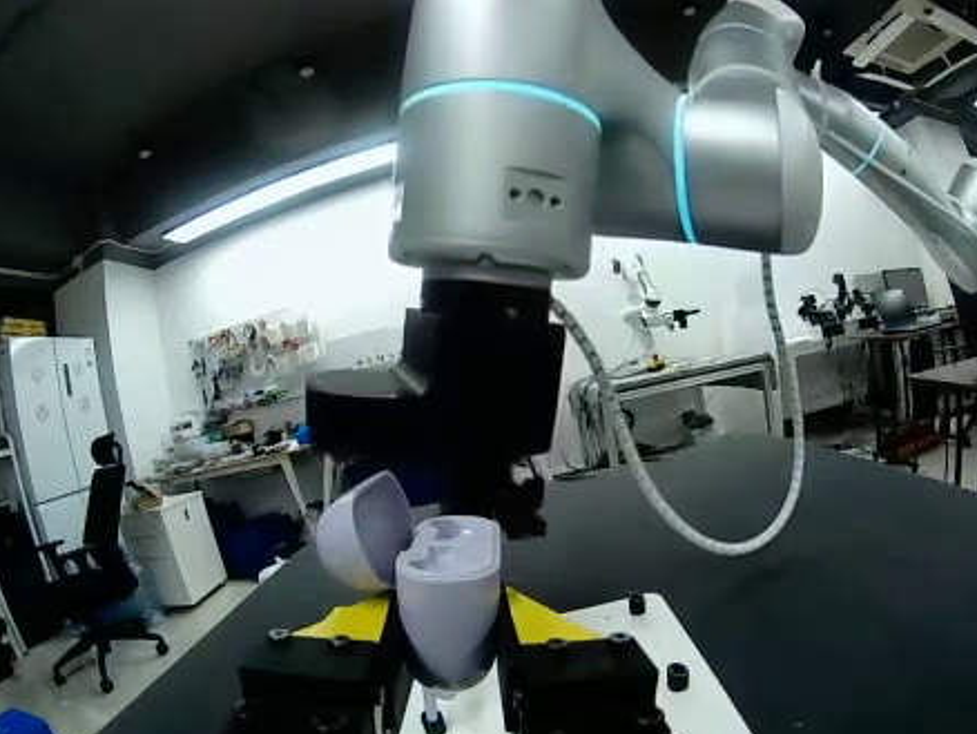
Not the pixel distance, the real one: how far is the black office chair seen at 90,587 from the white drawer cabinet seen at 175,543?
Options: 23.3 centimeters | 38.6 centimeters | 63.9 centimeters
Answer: 63.9 centimeters
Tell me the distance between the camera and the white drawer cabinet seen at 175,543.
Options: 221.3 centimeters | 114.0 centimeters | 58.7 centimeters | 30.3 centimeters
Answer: 221.3 centimeters
